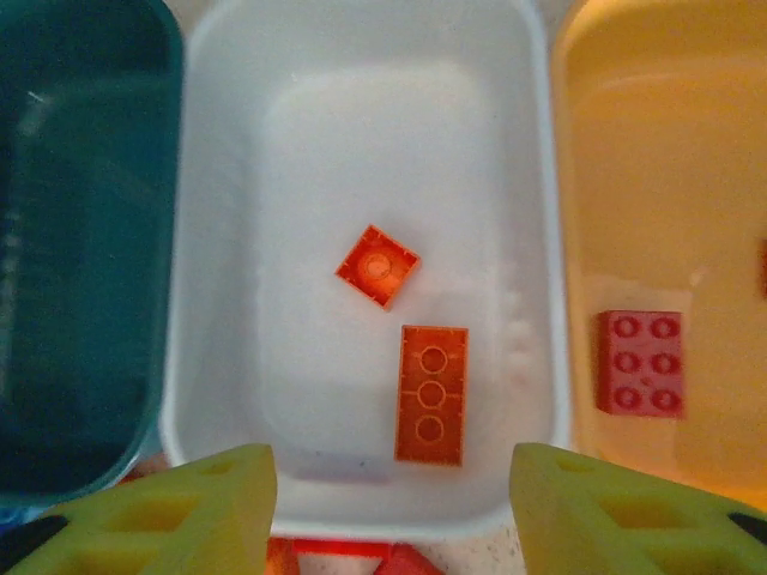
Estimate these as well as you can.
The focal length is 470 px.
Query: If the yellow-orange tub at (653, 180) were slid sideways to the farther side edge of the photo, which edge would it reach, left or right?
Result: left
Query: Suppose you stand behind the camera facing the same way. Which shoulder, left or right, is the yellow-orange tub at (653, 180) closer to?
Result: right
